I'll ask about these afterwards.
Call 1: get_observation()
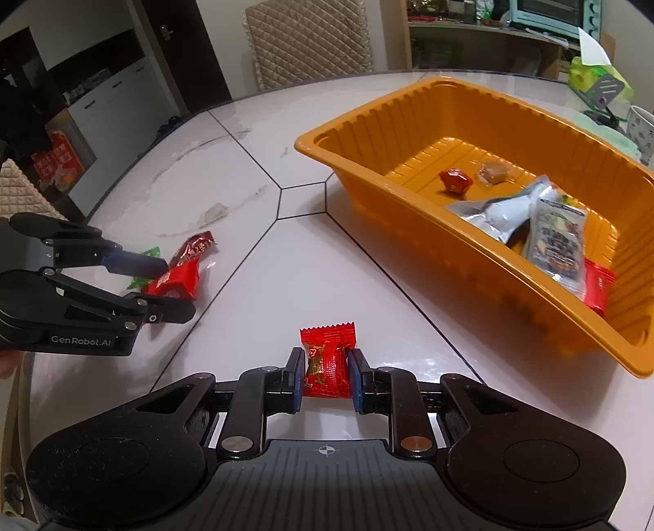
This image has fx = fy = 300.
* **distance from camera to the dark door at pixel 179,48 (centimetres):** 198.1
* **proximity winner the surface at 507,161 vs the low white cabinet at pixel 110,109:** surface at 507,161
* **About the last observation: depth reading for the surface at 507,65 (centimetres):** 90.8
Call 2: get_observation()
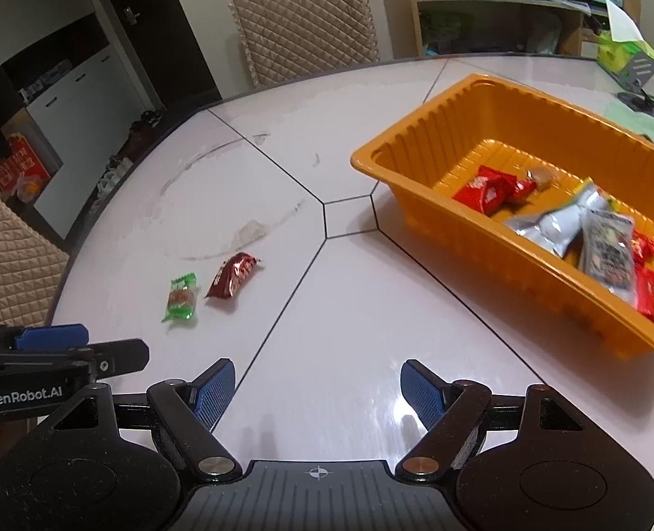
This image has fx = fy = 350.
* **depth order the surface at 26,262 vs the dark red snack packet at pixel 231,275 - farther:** surface at 26,262
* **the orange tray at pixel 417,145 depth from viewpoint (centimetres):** 27.2
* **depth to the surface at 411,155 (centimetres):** 26.8
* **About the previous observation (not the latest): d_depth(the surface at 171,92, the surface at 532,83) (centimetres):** 189.1
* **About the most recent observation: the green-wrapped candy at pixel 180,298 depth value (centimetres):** 26.8
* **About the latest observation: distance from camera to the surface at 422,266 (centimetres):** 25.5
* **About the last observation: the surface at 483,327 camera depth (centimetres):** 21.5
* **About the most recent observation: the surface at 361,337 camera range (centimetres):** 23.1
